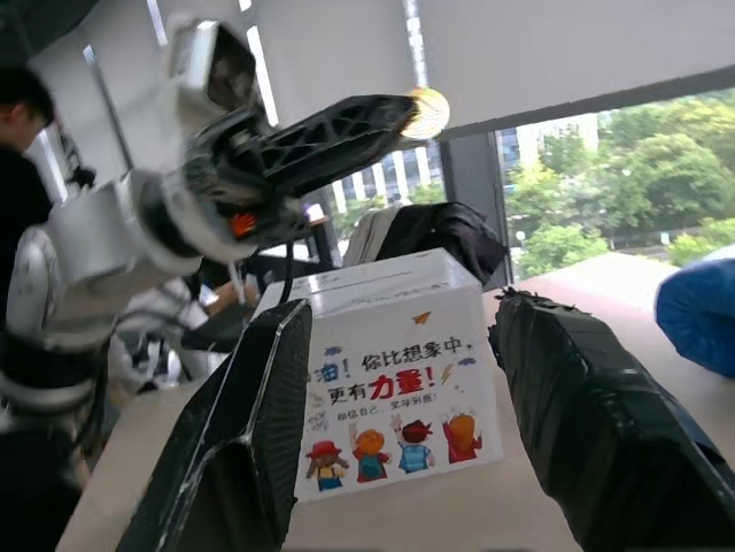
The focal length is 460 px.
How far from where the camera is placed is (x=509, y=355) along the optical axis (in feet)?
0.316

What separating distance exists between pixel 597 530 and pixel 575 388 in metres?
0.021

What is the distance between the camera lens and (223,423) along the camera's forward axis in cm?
6.2

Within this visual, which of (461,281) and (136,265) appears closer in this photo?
(136,265)

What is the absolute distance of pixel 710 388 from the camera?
39.1 centimetres

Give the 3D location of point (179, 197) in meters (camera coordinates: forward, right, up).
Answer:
(0.223, -0.090, 0.039)

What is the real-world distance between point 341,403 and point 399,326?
0.230ft

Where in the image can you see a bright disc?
(431,112)

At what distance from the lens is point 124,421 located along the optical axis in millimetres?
509

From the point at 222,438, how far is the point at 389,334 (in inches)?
10.02

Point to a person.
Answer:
(23, 127)

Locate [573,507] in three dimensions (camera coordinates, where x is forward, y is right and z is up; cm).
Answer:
(6.9, 3.3, -3.6)

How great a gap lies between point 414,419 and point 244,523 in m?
0.282

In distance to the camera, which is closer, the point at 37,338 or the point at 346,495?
the point at 37,338

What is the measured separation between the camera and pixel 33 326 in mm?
269

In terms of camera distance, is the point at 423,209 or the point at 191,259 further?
the point at 423,209

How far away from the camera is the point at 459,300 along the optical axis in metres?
0.308

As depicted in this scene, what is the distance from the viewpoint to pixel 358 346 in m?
0.311

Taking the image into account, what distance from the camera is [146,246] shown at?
24.1cm
